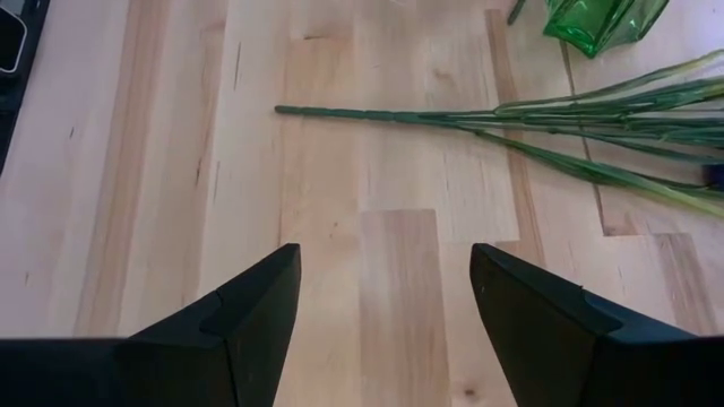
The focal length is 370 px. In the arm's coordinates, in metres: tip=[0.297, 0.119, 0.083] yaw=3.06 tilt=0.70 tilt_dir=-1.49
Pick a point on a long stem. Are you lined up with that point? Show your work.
Long stem: at (453, 115)
Going straight down, the gripper lands at: (403, 288)
Offset right in the image ≈ 0.033 m
Offset up in the image ≈ 0.100 m
Image right, in the arm's axes = (cos(yaw), sin(yaw)) = (cos(3.06), sin(3.06)) = (-0.997, 0.082)
Image up, in the arm's axes = (-sin(yaw), cos(yaw)) = (-0.082, -0.997)
Move = offset right × image right + offset up × image up = 0.033 × (-0.997, 0.082) + 0.100 × (-0.082, -0.997) = (-0.041, -0.097) m
Goal = tip + move = (0.297, 0.119) + (-0.041, -0.097) = (0.256, 0.022) m
Length of the move = √((-0.041)² + (-0.097)²) = 0.105 m
Lined up (within 0.02 m)? 0.105 ≥ 0.02, so no
